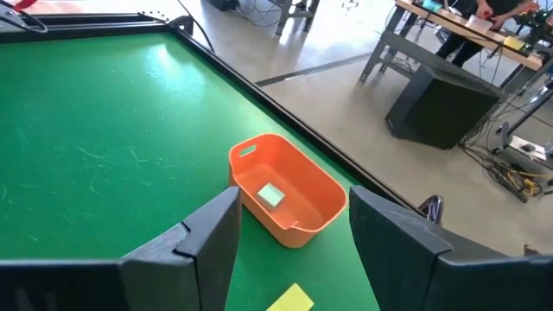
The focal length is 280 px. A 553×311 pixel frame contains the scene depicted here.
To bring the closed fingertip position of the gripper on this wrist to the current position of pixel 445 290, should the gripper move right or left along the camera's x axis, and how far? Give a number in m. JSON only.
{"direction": "right", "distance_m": 0.024}

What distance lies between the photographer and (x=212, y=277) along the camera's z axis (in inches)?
2.84

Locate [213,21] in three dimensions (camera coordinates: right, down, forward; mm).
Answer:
(-686, -1487, 3143)

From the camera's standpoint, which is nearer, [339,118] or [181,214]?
[181,214]

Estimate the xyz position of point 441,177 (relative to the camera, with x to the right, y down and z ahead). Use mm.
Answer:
(1340, 186, 2262)

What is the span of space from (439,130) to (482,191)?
0.602 metres

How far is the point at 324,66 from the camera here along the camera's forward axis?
3.144 m

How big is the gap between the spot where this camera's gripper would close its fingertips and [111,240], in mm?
279

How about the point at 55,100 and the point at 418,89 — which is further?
the point at 418,89

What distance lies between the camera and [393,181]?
2027 mm

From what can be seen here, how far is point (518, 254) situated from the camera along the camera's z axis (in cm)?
187.0

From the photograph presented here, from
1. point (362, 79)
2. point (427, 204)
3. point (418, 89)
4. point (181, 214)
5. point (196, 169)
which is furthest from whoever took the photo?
point (362, 79)

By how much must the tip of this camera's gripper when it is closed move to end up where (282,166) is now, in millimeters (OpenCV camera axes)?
(1, -1, 321)

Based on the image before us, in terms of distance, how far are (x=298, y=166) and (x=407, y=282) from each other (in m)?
0.347

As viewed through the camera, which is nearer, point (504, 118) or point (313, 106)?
point (313, 106)

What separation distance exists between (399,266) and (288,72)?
2801mm

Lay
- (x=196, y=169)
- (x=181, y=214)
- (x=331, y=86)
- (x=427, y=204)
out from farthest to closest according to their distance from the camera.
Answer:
(x=331, y=86) → (x=427, y=204) → (x=196, y=169) → (x=181, y=214)

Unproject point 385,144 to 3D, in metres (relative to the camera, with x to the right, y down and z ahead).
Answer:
(0.920, -0.081, 2.353)

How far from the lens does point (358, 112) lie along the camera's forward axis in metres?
2.611

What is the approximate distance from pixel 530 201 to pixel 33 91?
3.253 metres

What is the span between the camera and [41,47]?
507 millimetres

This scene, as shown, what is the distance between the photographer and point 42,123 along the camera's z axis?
0.387m

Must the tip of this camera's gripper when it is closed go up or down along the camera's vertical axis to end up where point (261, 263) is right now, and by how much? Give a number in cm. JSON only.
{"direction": "down", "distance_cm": 11.0}

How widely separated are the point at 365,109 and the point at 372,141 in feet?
1.594

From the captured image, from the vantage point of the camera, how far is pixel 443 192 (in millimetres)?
2133

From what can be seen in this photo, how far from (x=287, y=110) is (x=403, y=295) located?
1.673 ft

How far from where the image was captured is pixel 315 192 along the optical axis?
40.7cm
